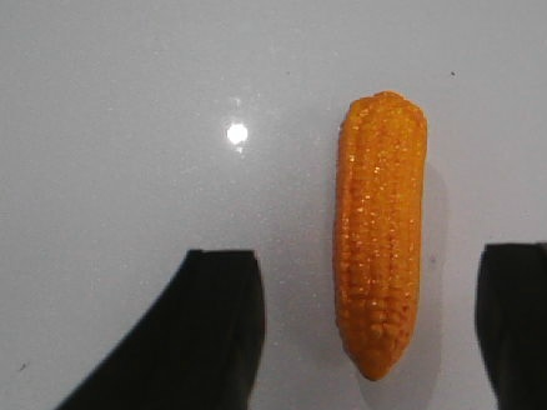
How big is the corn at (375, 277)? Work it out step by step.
Actual span ≈ 13.4 cm
Edges: (370, 379), (385, 92)
Span in pixels = sqrt((385 - 370)^2 + (379 - 92)^2) = 287 px
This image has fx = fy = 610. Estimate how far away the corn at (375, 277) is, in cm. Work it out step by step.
Depth = focal length * actual span / span in pixels = 610 * 13.4 / 287 = 28.5 cm
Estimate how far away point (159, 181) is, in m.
0.33
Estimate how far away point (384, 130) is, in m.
0.30
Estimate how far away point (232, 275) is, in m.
0.10
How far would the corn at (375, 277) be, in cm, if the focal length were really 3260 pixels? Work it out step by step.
Depth = focal length * actual span / span in pixels = 3260 * 13.4 / 287 = 152.2 cm
